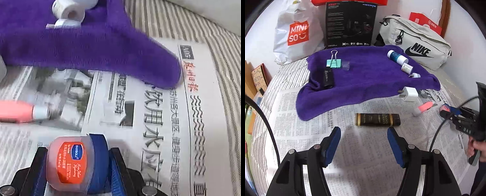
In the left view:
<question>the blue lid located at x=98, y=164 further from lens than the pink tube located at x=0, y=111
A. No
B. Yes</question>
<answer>A</answer>
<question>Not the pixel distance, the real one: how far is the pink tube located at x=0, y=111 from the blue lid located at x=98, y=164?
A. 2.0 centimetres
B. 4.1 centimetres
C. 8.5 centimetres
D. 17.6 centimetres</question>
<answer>C</answer>
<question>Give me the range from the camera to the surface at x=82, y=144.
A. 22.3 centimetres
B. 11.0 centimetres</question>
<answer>B</answer>
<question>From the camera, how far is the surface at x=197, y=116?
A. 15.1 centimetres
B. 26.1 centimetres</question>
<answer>A</answer>
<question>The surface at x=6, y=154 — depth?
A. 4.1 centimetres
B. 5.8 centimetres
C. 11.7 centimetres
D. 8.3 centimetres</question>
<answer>C</answer>
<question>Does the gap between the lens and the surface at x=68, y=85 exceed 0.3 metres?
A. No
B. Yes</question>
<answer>A</answer>
